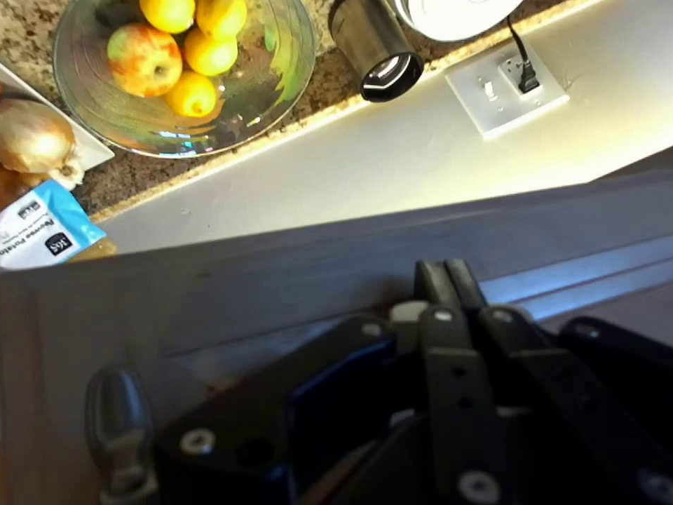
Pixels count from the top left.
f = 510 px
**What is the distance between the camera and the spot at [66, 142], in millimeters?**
668 mm

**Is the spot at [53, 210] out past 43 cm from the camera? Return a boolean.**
true

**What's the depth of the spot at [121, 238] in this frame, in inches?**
30.3 in

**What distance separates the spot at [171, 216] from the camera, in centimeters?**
76.6 cm

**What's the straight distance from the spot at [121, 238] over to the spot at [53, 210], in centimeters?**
9.5 cm

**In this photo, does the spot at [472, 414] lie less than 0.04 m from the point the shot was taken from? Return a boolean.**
false

